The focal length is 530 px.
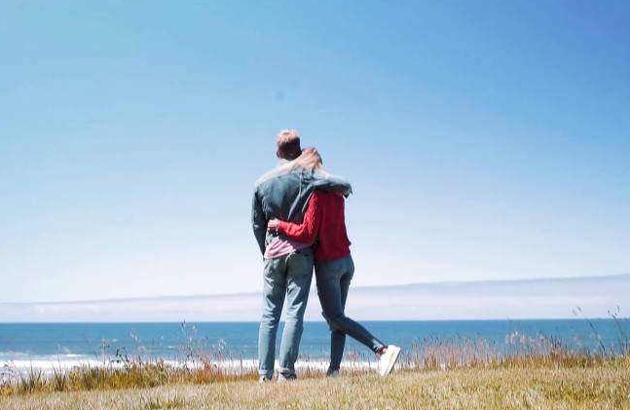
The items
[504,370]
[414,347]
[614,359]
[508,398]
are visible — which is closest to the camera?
[508,398]

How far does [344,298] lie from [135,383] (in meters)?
2.89

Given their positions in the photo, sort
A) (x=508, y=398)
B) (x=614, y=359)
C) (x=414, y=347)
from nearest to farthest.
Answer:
(x=508, y=398), (x=614, y=359), (x=414, y=347)

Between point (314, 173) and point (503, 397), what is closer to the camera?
point (503, 397)

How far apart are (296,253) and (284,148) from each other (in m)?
1.30

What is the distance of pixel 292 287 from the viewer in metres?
6.03

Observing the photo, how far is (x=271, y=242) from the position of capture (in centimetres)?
619

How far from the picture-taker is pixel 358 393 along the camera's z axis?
4.16 meters

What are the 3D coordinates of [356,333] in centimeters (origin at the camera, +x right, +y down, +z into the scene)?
(49, 149, 613)

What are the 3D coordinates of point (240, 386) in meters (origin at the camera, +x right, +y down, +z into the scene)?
(-0.74, 1.82, 5.34)

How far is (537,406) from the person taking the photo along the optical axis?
10.6 ft

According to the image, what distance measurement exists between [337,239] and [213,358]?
3540 mm

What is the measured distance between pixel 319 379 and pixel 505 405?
8.66ft

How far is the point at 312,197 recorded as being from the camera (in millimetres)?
6005

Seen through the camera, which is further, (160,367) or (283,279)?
(160,367)

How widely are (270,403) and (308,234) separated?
2246 mm

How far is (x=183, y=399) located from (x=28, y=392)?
9.95ft

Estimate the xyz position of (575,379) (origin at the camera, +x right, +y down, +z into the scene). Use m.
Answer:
(2.22, 1.48, 4.43)

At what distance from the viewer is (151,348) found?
9216 millimetres

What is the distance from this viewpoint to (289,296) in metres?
6.04

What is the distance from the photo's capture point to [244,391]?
480 centimetres

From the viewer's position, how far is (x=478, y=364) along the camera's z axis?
6946 mm
